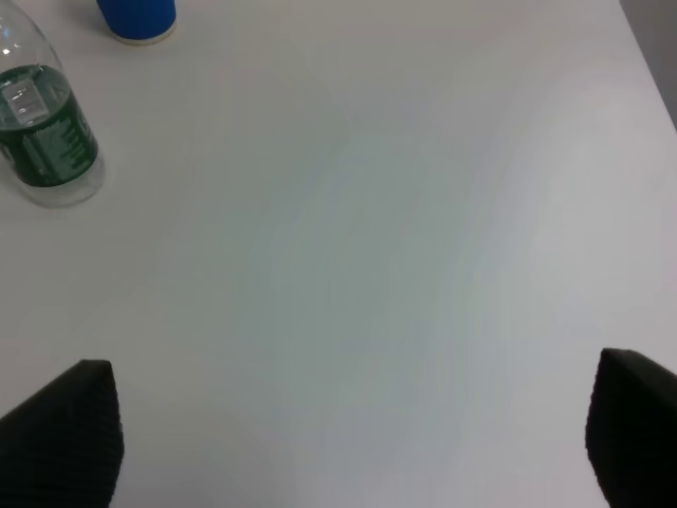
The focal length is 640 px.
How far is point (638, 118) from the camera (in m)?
0.484
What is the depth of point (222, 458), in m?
0.328
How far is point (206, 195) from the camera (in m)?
0.437
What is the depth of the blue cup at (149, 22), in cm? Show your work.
Real size ≈ 5.2 cm
Edges: (107, 22), (175, 22)
Size in pixels = 175 − 107 = 68 px
Depth = focal length × real size / size in pixels = 640 × 5.2 / 68 = 48.9 cm
